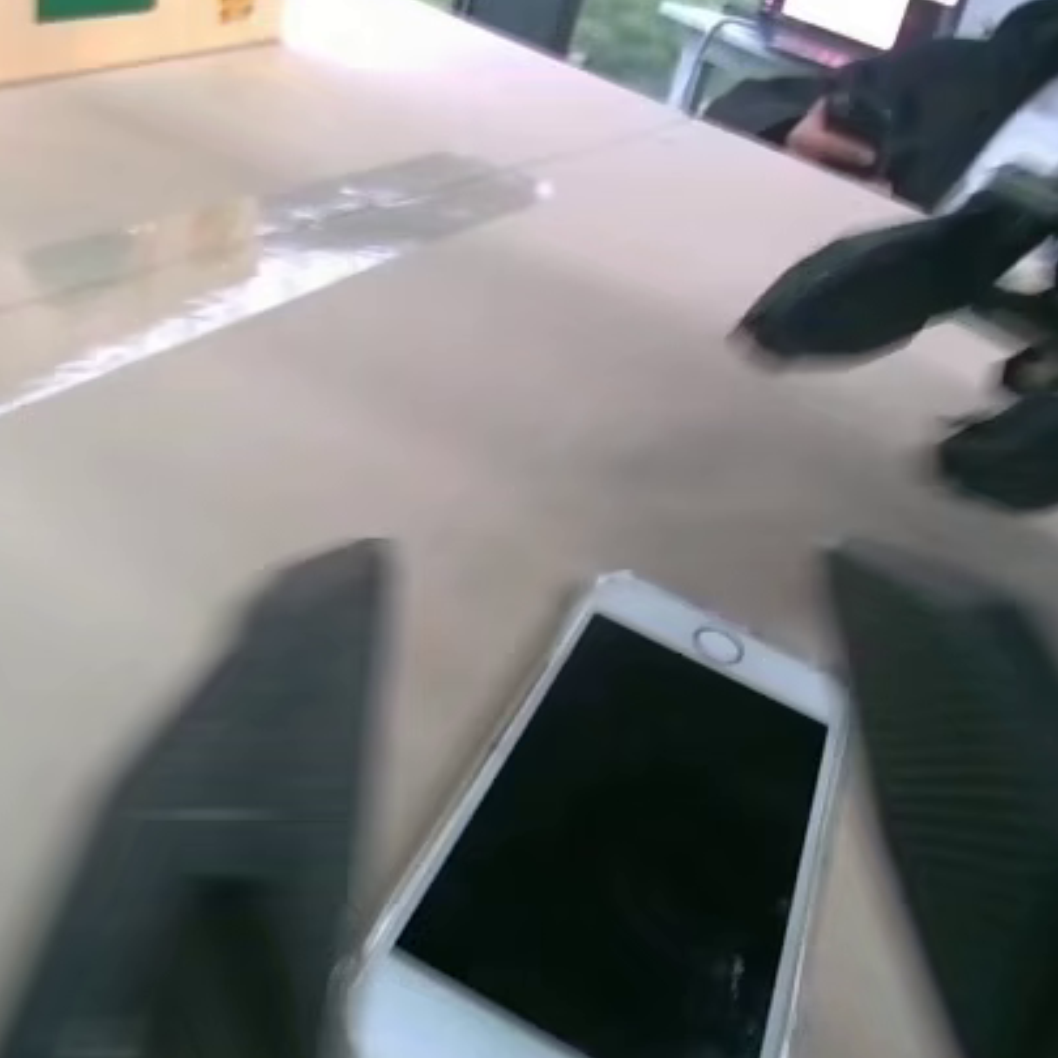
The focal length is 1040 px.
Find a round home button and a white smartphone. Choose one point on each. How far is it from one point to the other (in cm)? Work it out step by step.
Round home button: pixel (714, 643), depth ≈ 20.7 cm
White smartphone: pixel (576, 983), depth ≈ 13.9 cm
Difference in the image plane ≈ 5.0 cm
Depth difference = 20.7 - 13.9 = 6.8 cm
Total distance = √(difference in the image plane² + depth difference²) = √(5.0² + 6.8²) = 8.4 cm
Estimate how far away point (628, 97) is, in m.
0.73
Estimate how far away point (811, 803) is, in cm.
17.9
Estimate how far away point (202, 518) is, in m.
0.20
